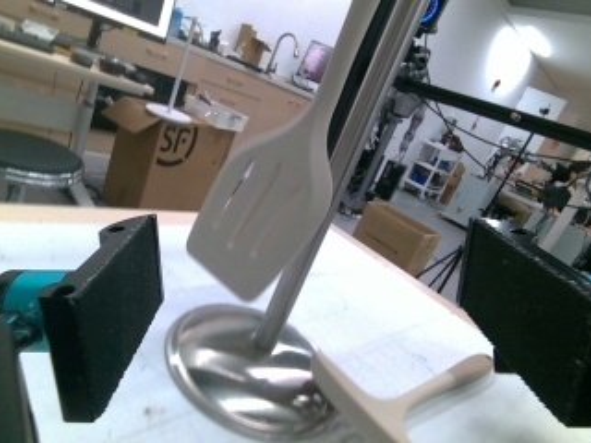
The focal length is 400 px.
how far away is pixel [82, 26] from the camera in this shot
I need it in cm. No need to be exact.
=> 191 cm.
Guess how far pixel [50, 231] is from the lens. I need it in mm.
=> 375 mm.
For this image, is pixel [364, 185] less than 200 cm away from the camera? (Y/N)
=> N.
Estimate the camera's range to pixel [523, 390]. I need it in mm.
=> 477 mm.
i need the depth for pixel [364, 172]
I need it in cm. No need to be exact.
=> 381 cm.
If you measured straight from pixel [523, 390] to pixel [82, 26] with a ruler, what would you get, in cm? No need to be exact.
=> 227 cm.
